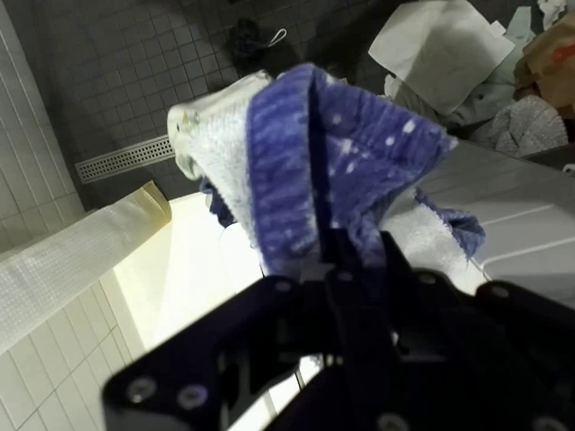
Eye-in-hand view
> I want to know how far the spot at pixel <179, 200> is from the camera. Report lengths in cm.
144.8 cm
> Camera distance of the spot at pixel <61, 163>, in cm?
139.3 cm
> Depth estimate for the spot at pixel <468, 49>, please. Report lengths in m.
1.197 m
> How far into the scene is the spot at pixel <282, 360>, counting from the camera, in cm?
12.2 cm
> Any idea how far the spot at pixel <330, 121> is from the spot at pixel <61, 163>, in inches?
56.5 in
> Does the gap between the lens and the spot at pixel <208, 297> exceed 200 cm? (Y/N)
N
